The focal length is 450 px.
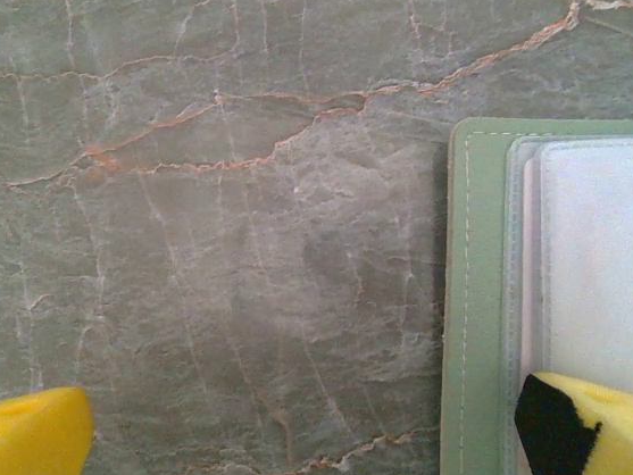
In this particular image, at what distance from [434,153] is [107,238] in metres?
0.085

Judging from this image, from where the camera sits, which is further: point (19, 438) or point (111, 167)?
point (111, 167)

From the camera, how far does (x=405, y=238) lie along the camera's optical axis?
0.108m

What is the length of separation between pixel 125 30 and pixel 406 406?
0.120 m

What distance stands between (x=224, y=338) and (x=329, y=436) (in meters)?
0.034

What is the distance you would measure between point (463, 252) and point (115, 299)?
0.287ft

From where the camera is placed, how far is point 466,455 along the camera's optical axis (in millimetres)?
104

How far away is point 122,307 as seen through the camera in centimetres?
11.3

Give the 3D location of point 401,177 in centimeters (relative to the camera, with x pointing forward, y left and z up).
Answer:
(10.8, -2.0, 1.4)

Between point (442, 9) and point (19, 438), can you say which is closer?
point (19, 438)

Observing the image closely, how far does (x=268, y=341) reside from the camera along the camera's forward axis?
0.109 metres

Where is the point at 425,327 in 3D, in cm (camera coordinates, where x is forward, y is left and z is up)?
(10.6, -2.6, -2.1)

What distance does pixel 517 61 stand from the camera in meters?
0.107

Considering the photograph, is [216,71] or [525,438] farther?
[216,71]

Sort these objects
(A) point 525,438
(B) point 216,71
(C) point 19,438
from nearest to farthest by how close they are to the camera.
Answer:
(C) point 19,438 < (A) point 525,438 < (B) point 216,71

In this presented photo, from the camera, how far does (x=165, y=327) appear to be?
0.112 metres

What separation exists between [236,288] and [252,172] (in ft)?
0.096

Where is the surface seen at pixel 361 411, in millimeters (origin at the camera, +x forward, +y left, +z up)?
(107, -11, -41)

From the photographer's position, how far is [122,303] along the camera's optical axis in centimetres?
11.3

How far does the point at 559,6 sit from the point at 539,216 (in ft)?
0.165

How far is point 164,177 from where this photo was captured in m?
0.114

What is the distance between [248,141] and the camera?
11.2cm

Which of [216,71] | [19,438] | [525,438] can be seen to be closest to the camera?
[19,438]
